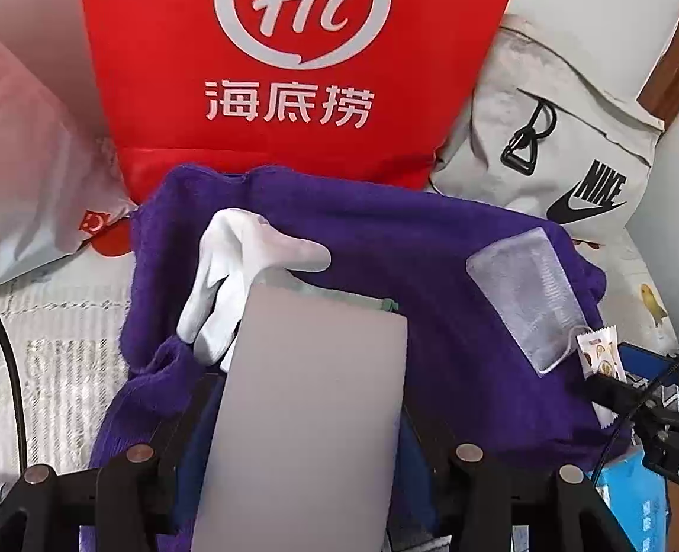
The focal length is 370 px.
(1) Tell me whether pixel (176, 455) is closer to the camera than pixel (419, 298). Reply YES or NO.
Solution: YES
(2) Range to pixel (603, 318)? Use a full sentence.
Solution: From the viewpoint of this photo, pixel (603, 318) is 11.8 inches away.
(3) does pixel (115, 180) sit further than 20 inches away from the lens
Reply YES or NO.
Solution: NO
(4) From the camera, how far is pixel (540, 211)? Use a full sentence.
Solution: Pixel (540, 211) is at a depth of 11.3 inches.
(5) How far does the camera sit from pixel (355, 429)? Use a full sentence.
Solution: Seen from the camera, pixel (355, 429) lies at a depth of 3.4 inches.
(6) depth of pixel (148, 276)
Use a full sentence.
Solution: Measured from the camera, pixel (148, 276) is 6.8 inches away.
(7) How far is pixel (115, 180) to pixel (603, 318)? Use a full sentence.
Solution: Measured in 3D, the distance from pixel (115, 180) to pixel (603, 318) is 18.0 inches.
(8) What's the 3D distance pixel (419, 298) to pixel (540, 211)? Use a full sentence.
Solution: distance from pixel (419, 298) to pixel (540, 211) is roughly 6.1 inches
